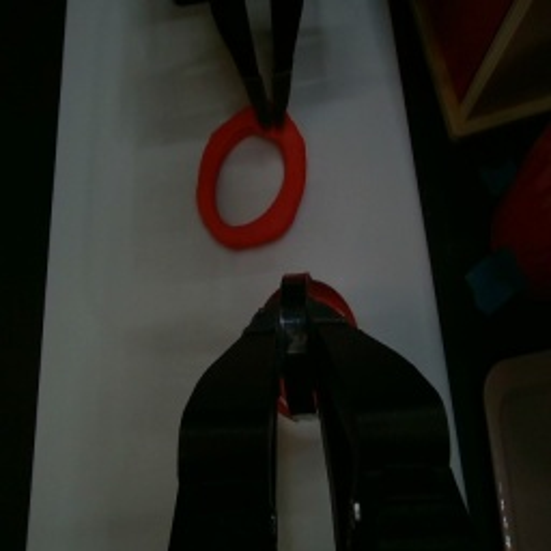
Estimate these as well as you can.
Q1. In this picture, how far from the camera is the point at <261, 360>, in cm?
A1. approximately 9.3 centimetres

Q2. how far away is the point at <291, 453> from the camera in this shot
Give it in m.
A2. approximately 0.196 metres

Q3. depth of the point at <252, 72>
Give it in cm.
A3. approximately 20.2 centimetres

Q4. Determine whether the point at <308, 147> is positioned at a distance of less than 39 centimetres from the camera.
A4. yes

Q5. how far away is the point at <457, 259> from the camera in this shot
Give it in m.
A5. approximately 0.210 metres

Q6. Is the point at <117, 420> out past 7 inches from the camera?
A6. yes

